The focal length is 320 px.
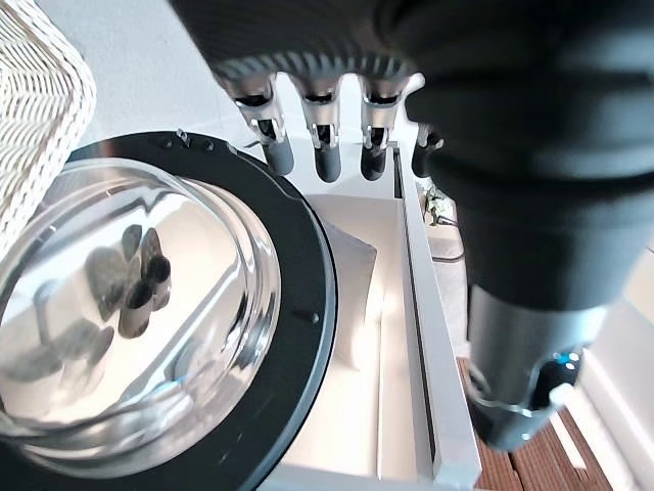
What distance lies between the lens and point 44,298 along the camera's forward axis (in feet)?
0.920

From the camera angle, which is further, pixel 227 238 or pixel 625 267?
pixel 227 238

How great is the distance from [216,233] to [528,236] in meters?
0.298

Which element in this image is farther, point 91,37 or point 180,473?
point 91,37

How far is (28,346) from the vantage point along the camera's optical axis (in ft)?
0.875

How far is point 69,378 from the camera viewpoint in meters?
0.262

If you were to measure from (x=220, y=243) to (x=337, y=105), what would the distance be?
0.205 meters

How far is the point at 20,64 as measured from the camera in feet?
0.845

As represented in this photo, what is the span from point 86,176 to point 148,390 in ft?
0.645

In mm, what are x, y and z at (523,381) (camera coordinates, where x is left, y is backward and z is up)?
(-41, -69, -25)

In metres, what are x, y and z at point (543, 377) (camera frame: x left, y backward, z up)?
(-0.044, -0.067, -0.024)

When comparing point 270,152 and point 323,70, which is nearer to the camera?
point 323,70

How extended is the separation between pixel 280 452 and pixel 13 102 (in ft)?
1.210

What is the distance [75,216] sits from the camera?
293 millimetres

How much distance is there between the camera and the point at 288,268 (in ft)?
1.083

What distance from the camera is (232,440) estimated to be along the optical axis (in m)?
0.266

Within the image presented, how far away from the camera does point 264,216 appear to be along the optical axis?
354mm
